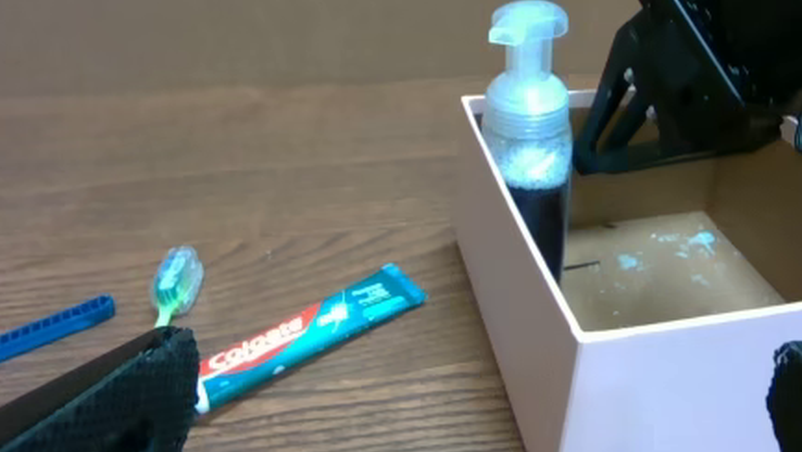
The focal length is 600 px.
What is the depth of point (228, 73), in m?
0.579
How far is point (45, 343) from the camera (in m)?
0.304
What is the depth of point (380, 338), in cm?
31.9
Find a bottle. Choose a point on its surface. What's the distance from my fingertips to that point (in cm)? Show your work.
Where the fingertips would meet: at (474, 363), depth: about 9.5 cm
Bottle: at (526, 117), depth: about 28.3 cm
Forward = object depth - fingertip depth = 28.3 - 9.5 = 18.8 cm
Right of the fingertips: about 2.3 cm
Down from the fingertips: about -4.9 cm
Total distance = sqrt(forward^2 + right^2 + down^2) = sqrt(18.8^2 + 2.3^2 + (-4.9)^2) = 19.6 cm
